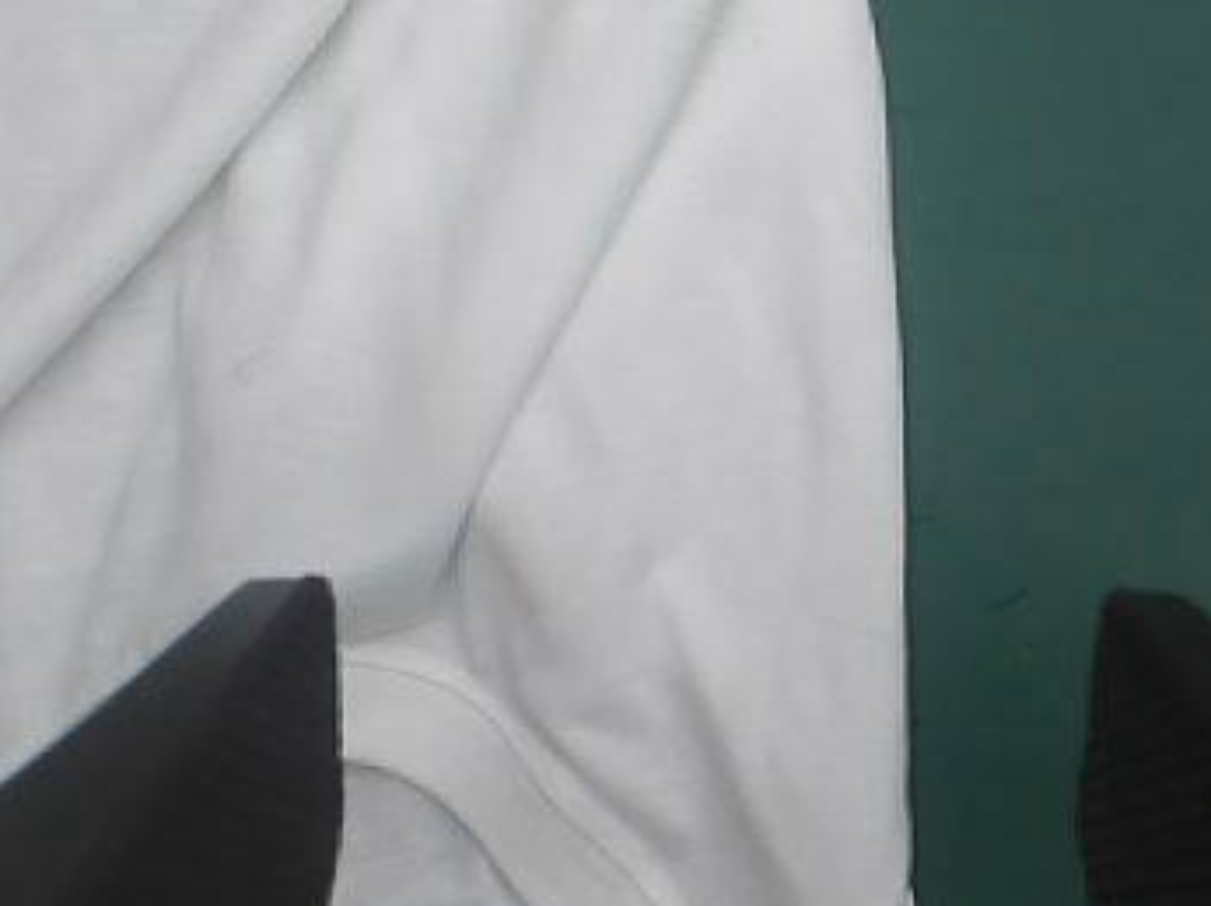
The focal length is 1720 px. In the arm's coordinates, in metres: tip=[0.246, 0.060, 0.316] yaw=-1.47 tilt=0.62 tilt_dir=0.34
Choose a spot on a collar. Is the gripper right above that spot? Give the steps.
Collar: pixel (526, 841)
Where the gripper would land: (877, 691)
Error right in the image ≈ -0.070 m
Error up in the image ≈ -0.031 m
Image right, in the arm's axes = (cos(yaw), sin(yaw)) = (cos(-1.47), sin(-1.47)) = (0.101, -0.995)
Image up, in the arm's axes = (-sin(yaw), cos(yaw)) = (0.995, 0.101)
Move = error right × image right + error up × image up = -0.070 × (0.101, -0.995) + (-0.031) × (0.995, 0.101) = (-0.038, 0.067) m
New position = tip + move = (0.246, 0.060) + (-0.038, 0.067) = (0.208, 0.127) m
Distance to move = √((-0.038)² + 0.067²) = 0.077 m
Lined up (within 0.02 m)? 0.077 ≥ 0.02, so no
